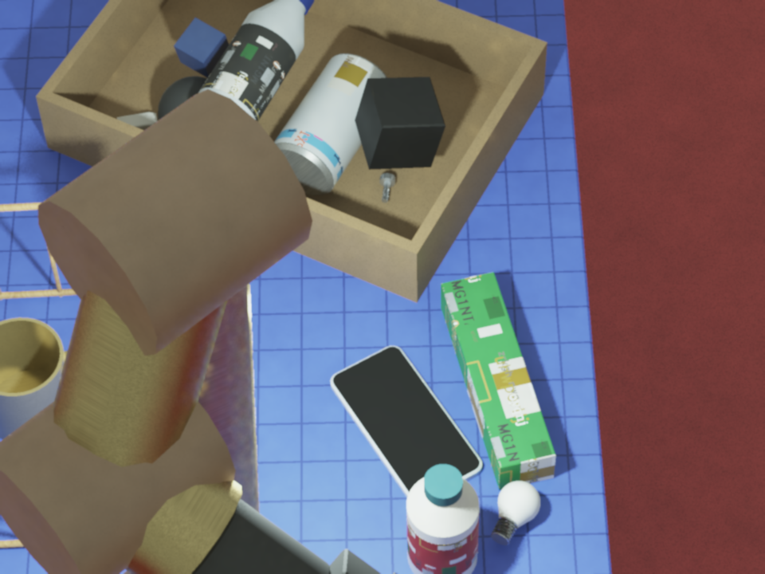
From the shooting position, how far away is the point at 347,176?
2037 mm

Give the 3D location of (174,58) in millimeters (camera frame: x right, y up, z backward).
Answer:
(-195, 215, -2118)

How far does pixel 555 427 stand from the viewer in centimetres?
189.0

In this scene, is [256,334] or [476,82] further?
[476,82]

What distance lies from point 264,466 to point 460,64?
1.491ft

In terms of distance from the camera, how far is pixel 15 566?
1.826m

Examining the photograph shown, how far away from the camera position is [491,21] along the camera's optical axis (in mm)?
2043

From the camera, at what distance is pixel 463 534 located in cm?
174.5

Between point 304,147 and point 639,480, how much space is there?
0.982 meters

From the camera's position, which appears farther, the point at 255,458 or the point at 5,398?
the point at 5,398

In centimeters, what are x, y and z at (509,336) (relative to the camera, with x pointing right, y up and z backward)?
(10.7, -4.1, -189.6)

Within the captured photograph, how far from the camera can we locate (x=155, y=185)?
1.193 m

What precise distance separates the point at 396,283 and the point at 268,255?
0.726 metres

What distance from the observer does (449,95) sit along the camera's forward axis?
6.850 feet

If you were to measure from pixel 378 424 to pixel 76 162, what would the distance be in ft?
1.304

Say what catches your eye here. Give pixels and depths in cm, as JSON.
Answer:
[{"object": "cube", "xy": [399, 123], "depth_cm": 193.5}, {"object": "bulb", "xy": [515, 509], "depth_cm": 181.5}]

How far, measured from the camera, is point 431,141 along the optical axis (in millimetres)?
1960
